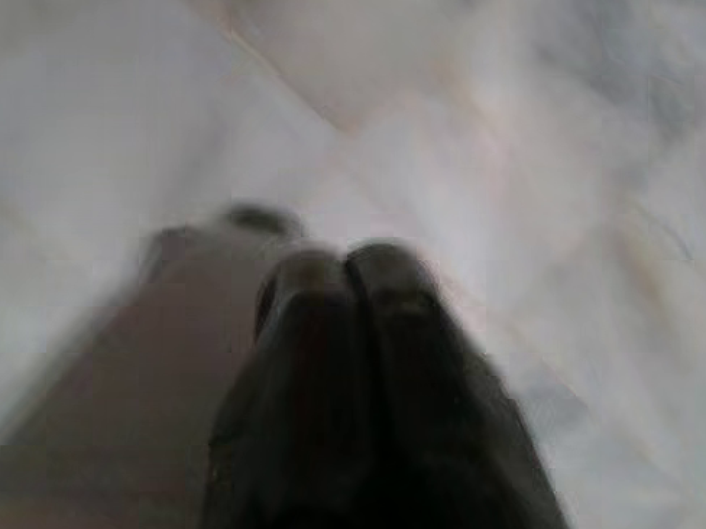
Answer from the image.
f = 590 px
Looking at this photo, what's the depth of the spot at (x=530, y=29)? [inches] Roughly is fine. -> Estimated at 24 in.
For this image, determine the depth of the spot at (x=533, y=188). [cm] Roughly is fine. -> The camera is 63 cm from the spot at (x=533, y=188).
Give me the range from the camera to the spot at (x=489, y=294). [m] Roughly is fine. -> I'd estimate 0.63 m.
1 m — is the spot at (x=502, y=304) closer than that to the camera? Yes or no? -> yes
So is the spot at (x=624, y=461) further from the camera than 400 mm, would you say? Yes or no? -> yes
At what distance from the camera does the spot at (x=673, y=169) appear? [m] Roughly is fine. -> 0.65 m or so.
